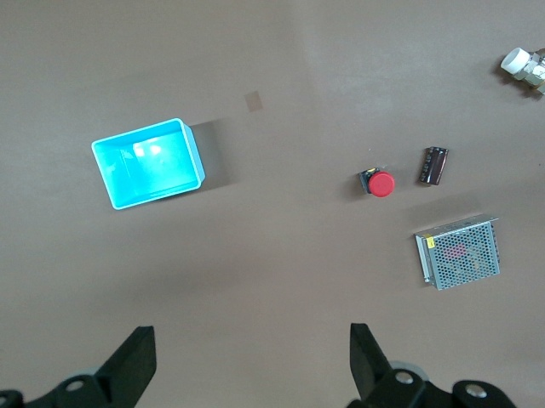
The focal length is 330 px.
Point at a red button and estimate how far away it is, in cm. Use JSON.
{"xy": [381, 182], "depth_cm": 50.6}
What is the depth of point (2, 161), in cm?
56.9
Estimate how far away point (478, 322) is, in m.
0.617
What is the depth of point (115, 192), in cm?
52.1
